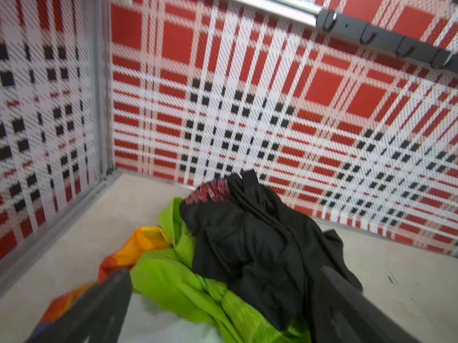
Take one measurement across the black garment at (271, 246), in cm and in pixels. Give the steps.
Physical span ~ 13.3 cm
Opposite edges: (236, 294), (297, 211)
Span in pixels = sqrt((297 - 236)**2 + (294 - 211)**2) = 103 px
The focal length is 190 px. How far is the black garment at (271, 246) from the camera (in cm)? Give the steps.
Depth = focal length * physical span / span in pixels = 190 * 13.3 / 103 = 24.5 cm
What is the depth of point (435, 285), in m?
0.50
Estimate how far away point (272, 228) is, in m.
0.25
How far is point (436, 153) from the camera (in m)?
0.54
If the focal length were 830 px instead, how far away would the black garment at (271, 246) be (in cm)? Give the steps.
Depth = focal length * physical span / span in pixels = 830 * 13.3 / 103 = 107.2 cm
